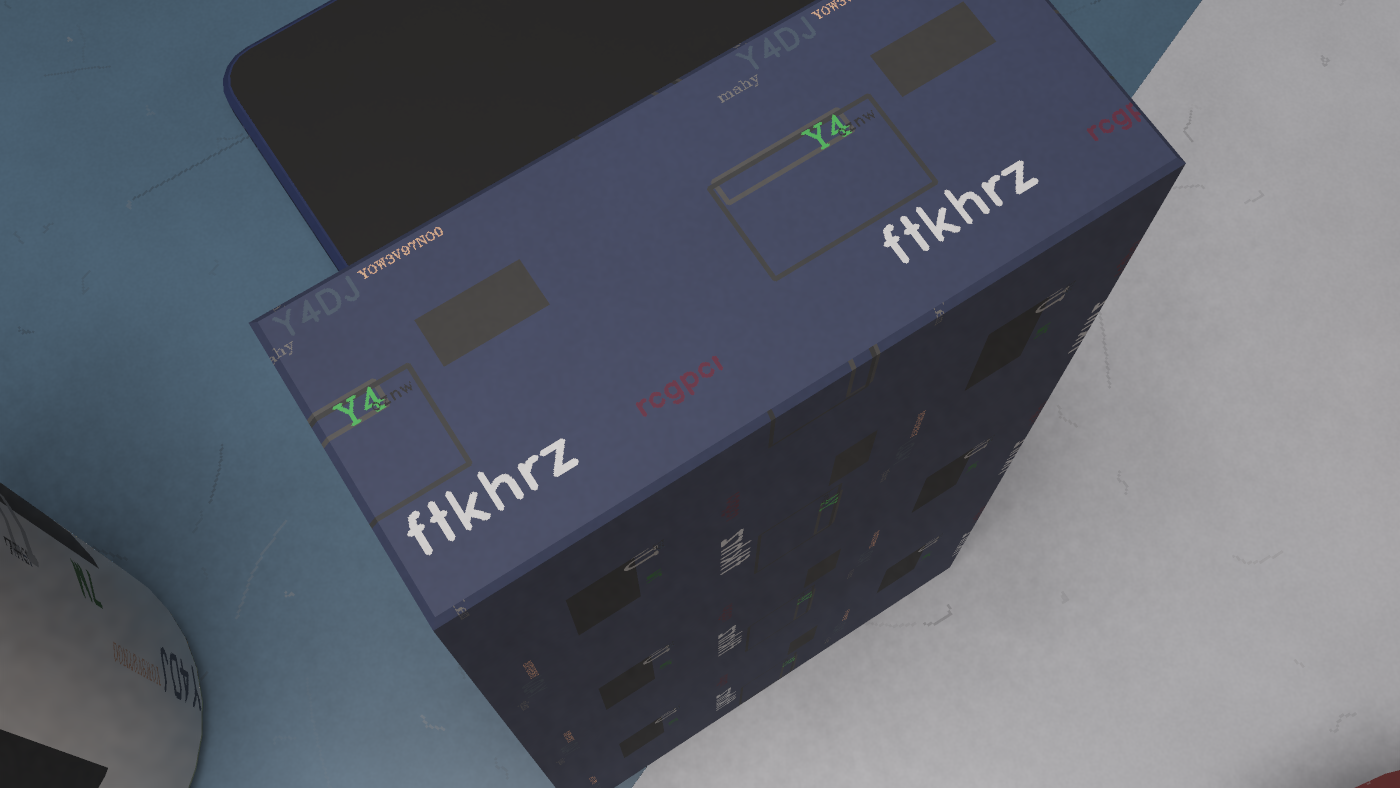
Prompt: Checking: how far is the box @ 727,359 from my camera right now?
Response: 16 cm

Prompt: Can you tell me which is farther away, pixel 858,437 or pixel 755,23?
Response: pixel 755,23

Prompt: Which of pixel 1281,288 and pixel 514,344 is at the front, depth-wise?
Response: pixel 514,344

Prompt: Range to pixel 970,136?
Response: 17 cm

